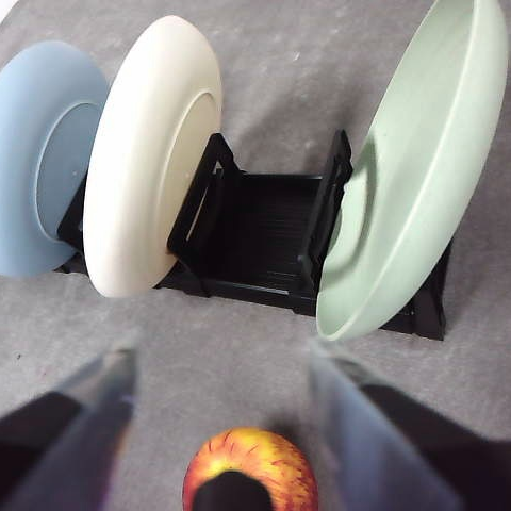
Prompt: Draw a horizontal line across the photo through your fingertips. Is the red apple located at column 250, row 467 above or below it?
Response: In the photo, the red apple located at column 250, row 467 is below the fingertips.

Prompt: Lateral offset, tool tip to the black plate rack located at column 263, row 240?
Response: In the left-right direction, the black plate rack located at column 263, row 240 is displaced from the claw by 3.3cm to the right.

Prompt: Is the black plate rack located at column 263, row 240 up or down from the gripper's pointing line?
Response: In gripper coordinates, pointing straight at the black plate rack located at column 263, row 240 requires the gripper to move down.

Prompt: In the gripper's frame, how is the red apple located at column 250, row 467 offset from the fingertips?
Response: Measured from the fingertips in gripper coordinates, the red apple located at column 250, row 467 lies 1.4cm to the right, 12.5cm down and 8.1cm forward.

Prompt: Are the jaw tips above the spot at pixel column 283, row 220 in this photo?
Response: No.

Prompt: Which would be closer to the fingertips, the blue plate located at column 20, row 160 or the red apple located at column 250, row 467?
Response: Comparing distances from the fingertips to the blue plate located at column 20, row 160 and to the red apple located at column 250, row 467, the shorter one belongs to the red apple.

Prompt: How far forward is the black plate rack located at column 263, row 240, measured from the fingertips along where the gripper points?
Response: For the fingertips to be even with the black plate rack located at column 263, row 240, the arm must advance 25.7cm.

